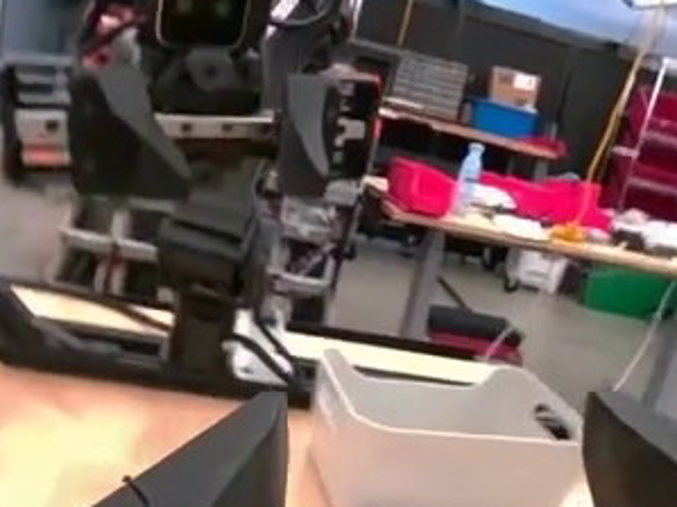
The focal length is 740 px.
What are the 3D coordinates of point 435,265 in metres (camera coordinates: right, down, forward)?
(0.354, 0.047, 2.648)

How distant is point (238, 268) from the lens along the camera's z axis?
0.595m

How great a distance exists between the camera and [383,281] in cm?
379.7

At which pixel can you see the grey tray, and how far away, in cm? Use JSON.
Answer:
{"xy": [444, 442], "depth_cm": 47.7}

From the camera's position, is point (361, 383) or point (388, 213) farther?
point (388, 213)

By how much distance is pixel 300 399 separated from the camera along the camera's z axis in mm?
645

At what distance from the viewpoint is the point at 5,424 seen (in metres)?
0.519

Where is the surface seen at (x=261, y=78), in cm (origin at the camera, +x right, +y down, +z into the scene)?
(-3.9, -8.8, 37.7)

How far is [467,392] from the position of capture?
626 millimetres

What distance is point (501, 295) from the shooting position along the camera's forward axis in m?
4.396

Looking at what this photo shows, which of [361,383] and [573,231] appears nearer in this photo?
[361,383]

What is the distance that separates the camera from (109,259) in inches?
88.52

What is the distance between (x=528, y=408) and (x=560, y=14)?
5.019 metres

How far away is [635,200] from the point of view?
173.21 inches

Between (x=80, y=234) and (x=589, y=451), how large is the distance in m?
2.312

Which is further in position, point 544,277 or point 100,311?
point 544,277

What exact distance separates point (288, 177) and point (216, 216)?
248mm

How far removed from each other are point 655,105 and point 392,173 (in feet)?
9.118
